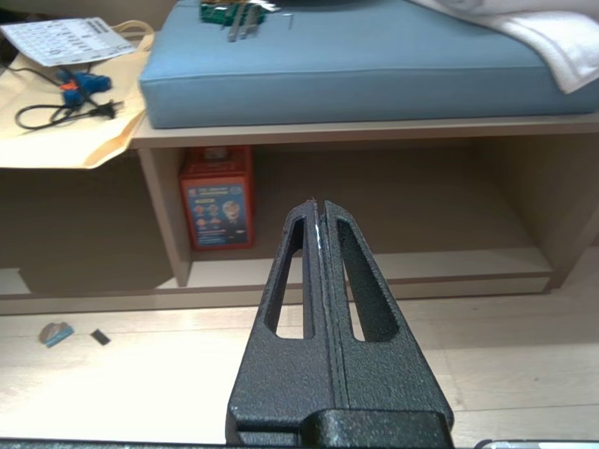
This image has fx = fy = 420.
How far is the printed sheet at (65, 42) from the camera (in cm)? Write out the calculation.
True size ≈ 21.5 cm
Endpoints: (14, 47), (124, 38)
Size in pixels = √((124 − 14)² + (47 − 38)²) = 110 px
Distance = focal length × true size / size in pixels = 420 × 21.5 / 110 = 82.1 cm
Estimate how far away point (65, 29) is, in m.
0.844
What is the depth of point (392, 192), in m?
1.066
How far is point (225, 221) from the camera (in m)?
0.876
